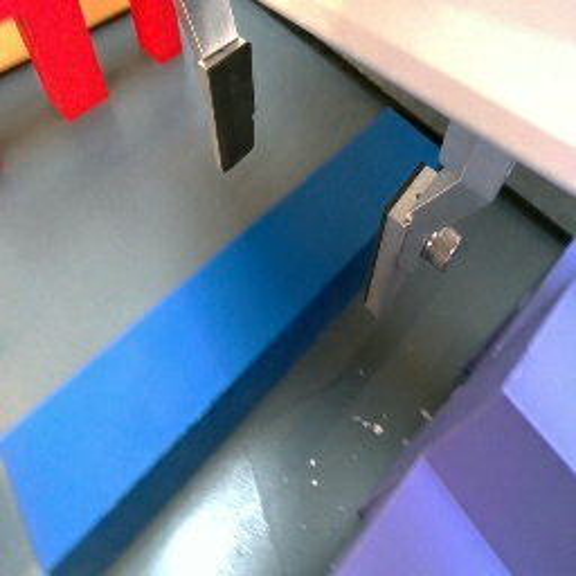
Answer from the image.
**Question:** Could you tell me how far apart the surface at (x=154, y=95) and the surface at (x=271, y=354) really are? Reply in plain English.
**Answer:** It comes to 0.182 m.

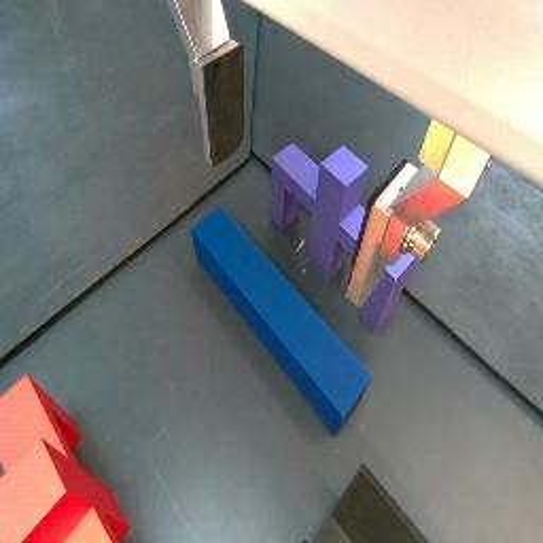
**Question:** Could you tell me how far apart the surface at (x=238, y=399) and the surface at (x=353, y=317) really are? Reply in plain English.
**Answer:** It comes to 0.130 m.

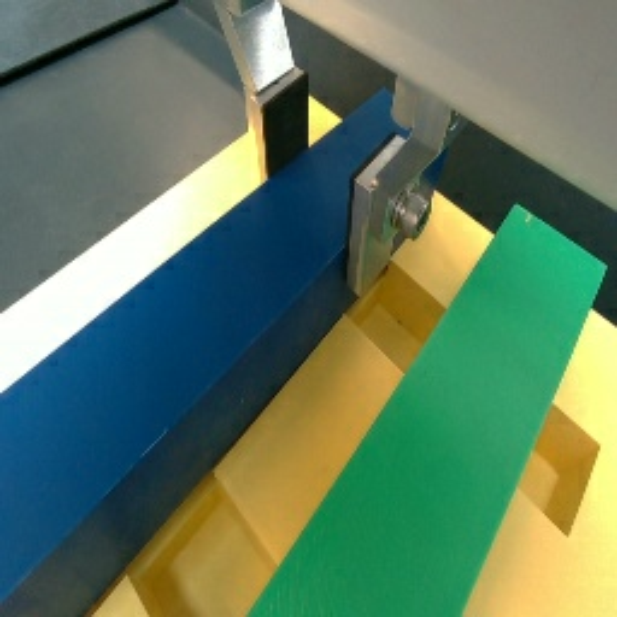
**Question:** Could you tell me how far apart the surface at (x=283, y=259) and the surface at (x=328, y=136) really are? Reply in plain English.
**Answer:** It comes to 0.055 m.

